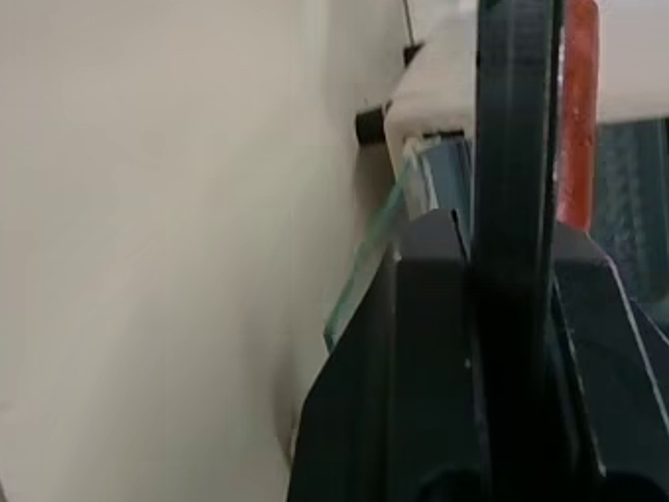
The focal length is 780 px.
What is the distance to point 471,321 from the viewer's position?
2.59 inches

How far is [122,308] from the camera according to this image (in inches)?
7.45

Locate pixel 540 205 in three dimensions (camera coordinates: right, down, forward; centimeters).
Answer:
(1.7, -0.4, 6.2)

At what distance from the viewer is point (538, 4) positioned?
0.188 ft

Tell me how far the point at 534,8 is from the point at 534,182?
0.01 m

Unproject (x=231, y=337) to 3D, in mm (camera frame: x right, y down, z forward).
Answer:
(-29, 25, 232)

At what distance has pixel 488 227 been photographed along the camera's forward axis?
64 mm

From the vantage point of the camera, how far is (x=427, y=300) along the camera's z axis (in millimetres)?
69

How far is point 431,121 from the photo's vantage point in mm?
326

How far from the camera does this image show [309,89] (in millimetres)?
306

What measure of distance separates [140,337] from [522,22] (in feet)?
0.51

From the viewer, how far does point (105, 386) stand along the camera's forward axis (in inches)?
7.22

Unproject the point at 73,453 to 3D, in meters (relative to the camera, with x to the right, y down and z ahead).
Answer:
(-0.054, 0.042, 0.172)

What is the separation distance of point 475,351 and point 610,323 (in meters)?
0.01

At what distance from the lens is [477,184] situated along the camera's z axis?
0.208ft
